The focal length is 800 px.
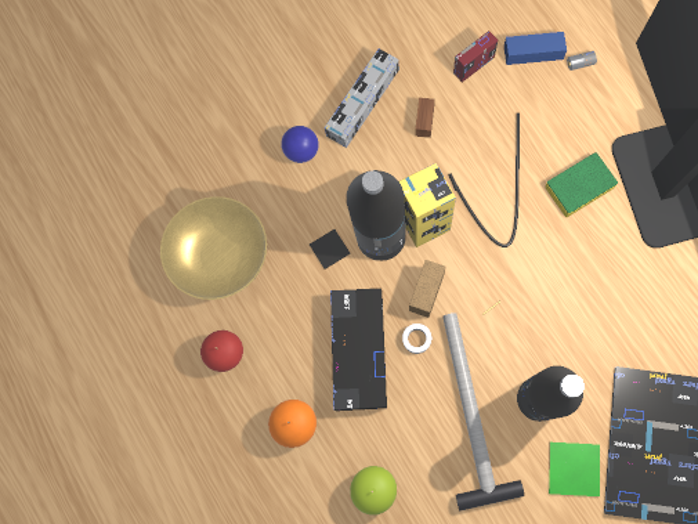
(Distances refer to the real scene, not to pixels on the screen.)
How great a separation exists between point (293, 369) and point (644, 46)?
836 millimetres

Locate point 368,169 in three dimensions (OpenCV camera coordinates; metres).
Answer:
(0.036, -0.170, 1.461)

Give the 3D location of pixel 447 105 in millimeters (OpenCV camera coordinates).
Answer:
(184, -293, 1477)

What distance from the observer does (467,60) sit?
142.1cm

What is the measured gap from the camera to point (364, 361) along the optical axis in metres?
1.337

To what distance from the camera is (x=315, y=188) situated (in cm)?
146.0

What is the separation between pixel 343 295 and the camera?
1.365 m

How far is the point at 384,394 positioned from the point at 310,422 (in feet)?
0.423

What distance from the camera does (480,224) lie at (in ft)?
4.638

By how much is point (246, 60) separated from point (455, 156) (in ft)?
1.440

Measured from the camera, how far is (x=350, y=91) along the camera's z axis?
1.451 metres

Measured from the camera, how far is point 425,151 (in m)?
1.460

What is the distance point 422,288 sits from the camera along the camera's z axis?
4.398ft

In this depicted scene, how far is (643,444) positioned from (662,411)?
6.6cm

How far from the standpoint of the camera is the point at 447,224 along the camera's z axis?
137.0 cm

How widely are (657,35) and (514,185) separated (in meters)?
0.354

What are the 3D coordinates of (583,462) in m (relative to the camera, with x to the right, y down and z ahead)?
(0.393, 0.336, 1.309)
